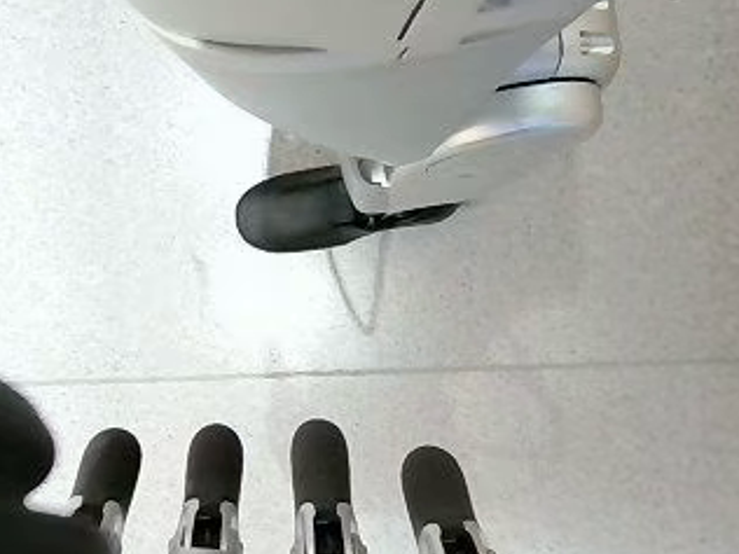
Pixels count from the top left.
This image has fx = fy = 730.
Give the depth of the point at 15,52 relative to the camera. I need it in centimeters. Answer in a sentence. The point at 15,52 appears at a camera distance of 37.0 centimeters.
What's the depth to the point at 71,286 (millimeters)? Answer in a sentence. The camera sees the point at 71,286 at a depth of 375 millimeters.
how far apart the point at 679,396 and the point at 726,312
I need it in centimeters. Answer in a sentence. As the crow flies, the point at 679,396 to the point at 726,312 is 5.0 centimeters.
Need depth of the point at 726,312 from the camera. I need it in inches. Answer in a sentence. The range from the camera to the point at 726,312 is 17.0 inches.
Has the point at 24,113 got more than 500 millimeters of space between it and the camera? no
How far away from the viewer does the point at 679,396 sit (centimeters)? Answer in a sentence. The range from the camera to the point at 679,396 is 42.5 centimeters.
